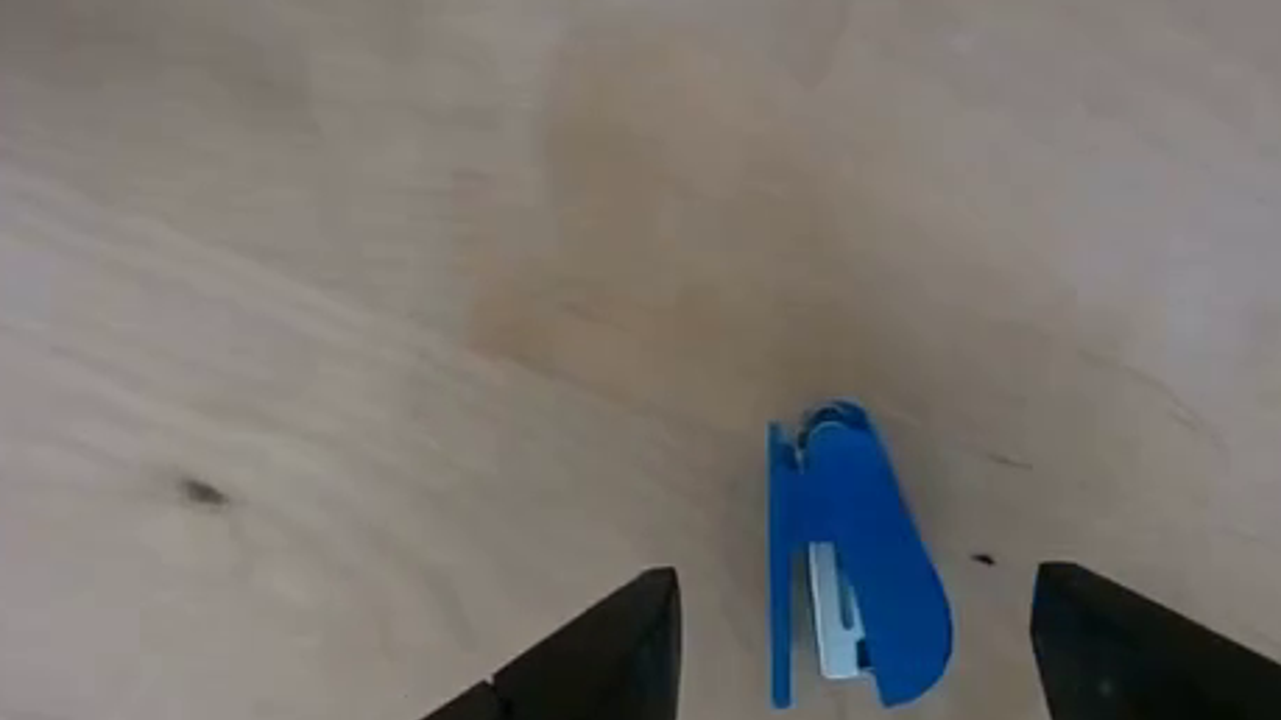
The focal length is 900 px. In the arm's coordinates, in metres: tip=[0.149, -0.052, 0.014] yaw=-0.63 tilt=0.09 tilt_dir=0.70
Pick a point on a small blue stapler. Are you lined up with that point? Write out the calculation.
Small blue stapler: at (847, 559)
Where the gripper would land: (848, 583)
Error right in the picture ≈ -0.001 m
Error up in the picture ≈ 0.003 m
Picture right, in the arm's axes = (cos(yaw), sin(yaw)) = (cos(-0.63), sin(-0.63)) = (0.808, -0.589)
Picture up, in the arm's axes = (-sin(yaw), cos(yaw)) = (0.589, 0.808)
Move = error right × picture right + error up × picture up = -0.001 × (0.808, -0.589) + 0.003 × (0.589, 0.808) = (0.001, 0.003) m
New position = tip + move = (0.149, -0.052) + (0.001, 0.003) = (0.150, -0.049) m
Length of the move = √(0.001² + 0.003²) = 0.003 m
Lined up (within 0.02 m)? 0.003 < 0.02, so yes
